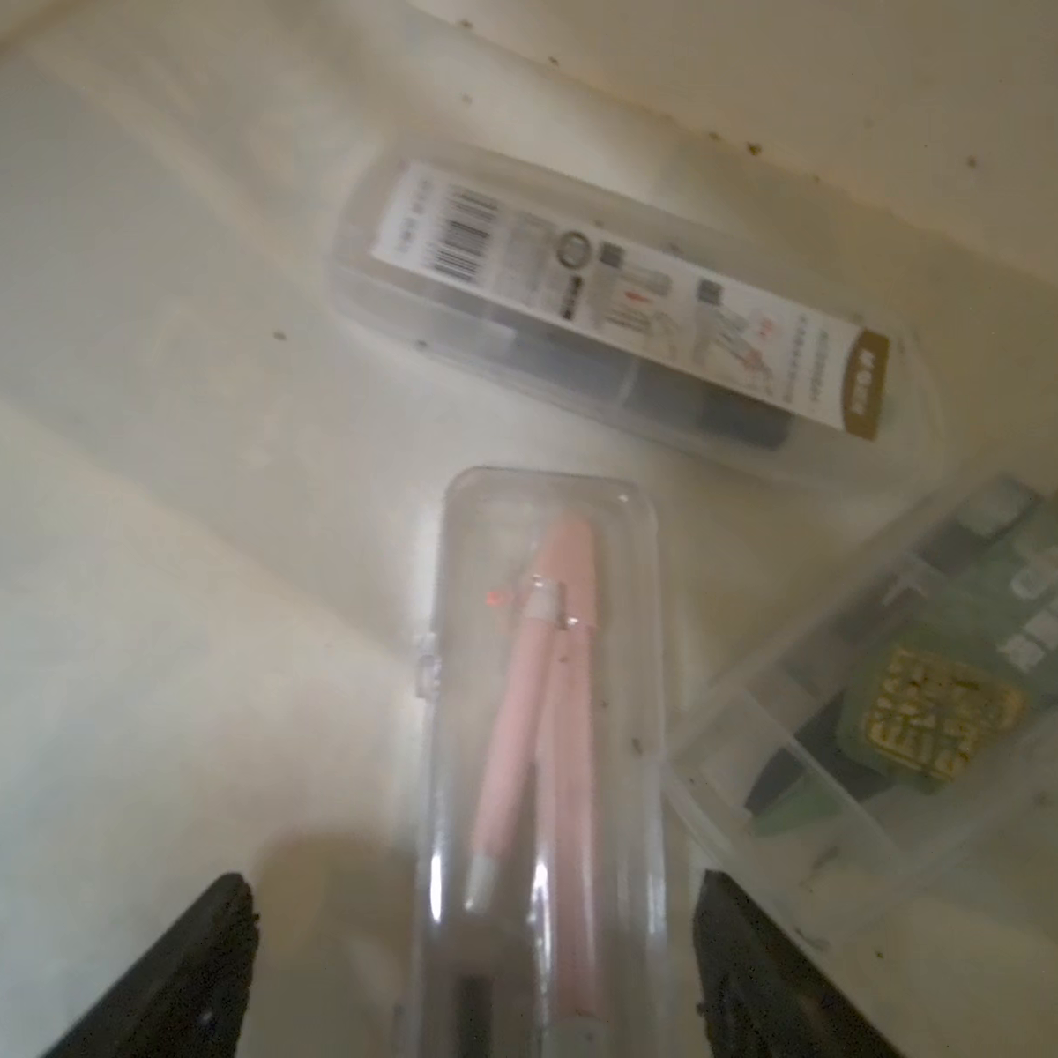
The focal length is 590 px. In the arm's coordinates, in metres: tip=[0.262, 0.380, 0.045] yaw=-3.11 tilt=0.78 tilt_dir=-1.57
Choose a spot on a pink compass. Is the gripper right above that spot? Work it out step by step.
Pink compass: at (547, 714)
Where the gripper would land: (469, 881)
Error right in the image ~ 0.016 m
Error up in the image ~ 0.027 m
Image right, in the arm's axes = (cos(yaw), sin(yaw)) = (cos(-3.11), sin(-3.11)) = (-1.000, -0.032)
Image up, in the arm's axes = (-sin(yaw), cos(yaw)) = (0.032, -1.000)
Move = error right * image right + error up * image up = 0.016 * (-1.000, -0.032) + 0.027 * (0.032, -1.000) = (-0.015, -0.028) m
Goal = tip + move = (0.262, 0.380) + (-0.015, -0.028) = (0.247, 0.352) m
Distance to move = sqrt((-0.015)**2 + (-0.028)**2) = 0.032 m
Lined up (within 0.02 m)? 0.032 >= 0.02, so no
